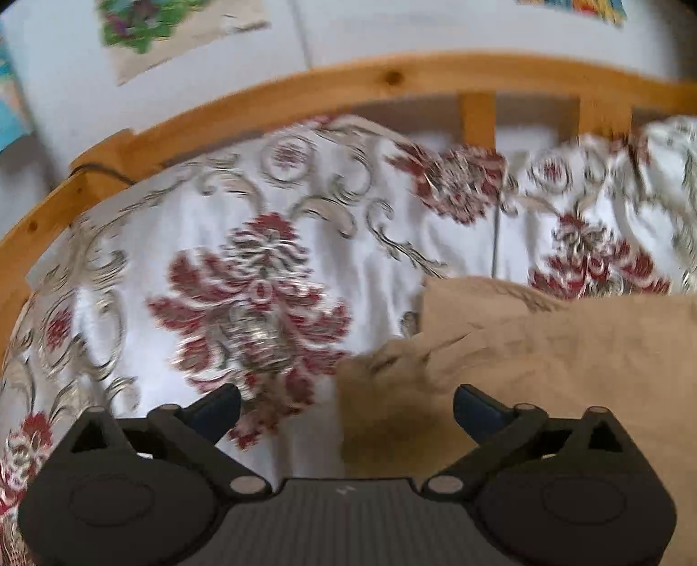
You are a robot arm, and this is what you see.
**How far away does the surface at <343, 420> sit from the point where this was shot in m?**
~0.216 metres

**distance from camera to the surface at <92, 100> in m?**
~0.370 metres

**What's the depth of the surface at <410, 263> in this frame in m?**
~0.303 metres

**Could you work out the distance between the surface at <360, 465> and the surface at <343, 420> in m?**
~0.034 metres

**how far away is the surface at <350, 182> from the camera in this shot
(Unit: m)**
~0.338 metres

